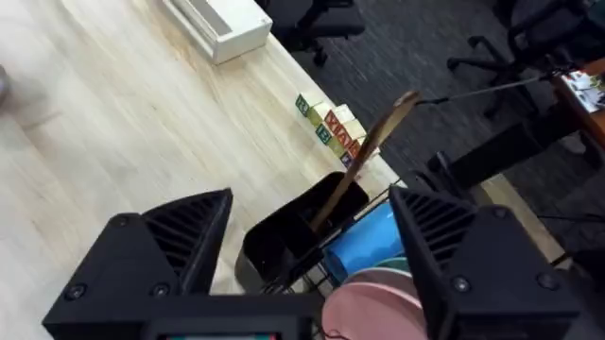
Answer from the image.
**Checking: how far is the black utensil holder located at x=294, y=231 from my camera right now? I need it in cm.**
41

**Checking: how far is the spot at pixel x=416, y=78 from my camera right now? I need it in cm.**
213

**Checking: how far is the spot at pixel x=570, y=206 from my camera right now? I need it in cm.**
213

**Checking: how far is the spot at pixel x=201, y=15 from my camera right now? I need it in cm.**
55

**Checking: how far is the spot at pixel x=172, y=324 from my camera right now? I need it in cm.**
9

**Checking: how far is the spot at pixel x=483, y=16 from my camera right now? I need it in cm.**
279

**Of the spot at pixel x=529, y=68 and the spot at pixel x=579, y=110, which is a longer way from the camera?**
spot at pixel x=529, y=68

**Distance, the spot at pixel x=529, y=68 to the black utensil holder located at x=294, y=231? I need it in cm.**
273

